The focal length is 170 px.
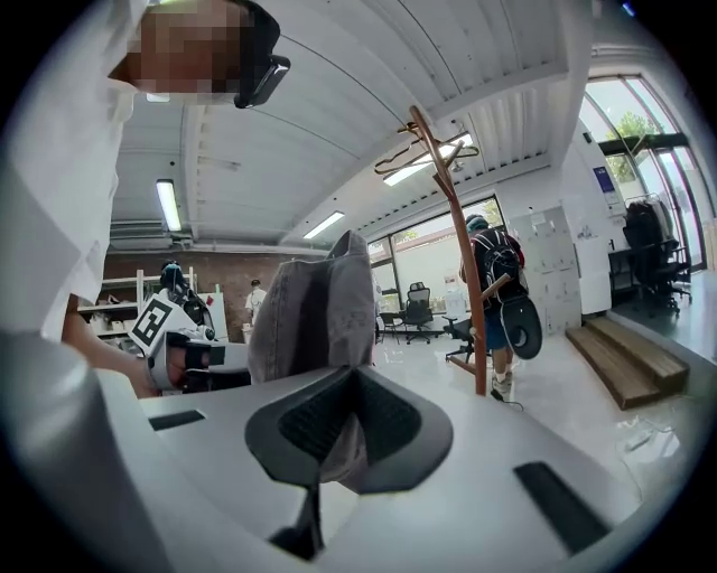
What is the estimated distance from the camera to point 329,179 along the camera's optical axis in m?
2.374

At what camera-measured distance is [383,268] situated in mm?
4484

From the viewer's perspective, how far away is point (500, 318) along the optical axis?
105.7cm

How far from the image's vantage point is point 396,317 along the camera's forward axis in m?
3.421

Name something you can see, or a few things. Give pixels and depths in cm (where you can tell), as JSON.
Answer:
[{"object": "backpack", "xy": [499, 292]}, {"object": "fabric", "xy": [313, 320]}, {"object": "wooden coat stand", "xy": [459, 235], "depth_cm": 40.9}, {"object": "wire hanger", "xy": [420, 151]}]

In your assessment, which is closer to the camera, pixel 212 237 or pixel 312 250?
pixel 212 237

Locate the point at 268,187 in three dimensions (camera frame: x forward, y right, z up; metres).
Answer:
(2.249, -1.392, 1.528)

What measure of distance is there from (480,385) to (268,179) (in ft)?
9.842

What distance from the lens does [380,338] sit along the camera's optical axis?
3.728 m

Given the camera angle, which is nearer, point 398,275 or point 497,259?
point 497,259

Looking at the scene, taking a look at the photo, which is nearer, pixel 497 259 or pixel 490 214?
pixel 497 259

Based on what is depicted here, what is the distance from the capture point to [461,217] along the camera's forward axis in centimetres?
40.5

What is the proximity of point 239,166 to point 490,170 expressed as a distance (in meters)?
4.074

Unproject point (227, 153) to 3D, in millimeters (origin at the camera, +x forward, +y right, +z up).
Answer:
(1410, -1541, 1566)

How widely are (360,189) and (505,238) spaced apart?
246.3cm

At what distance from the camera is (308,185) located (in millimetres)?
2419

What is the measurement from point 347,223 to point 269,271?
2.371 m

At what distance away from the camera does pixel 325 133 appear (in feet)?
5.016
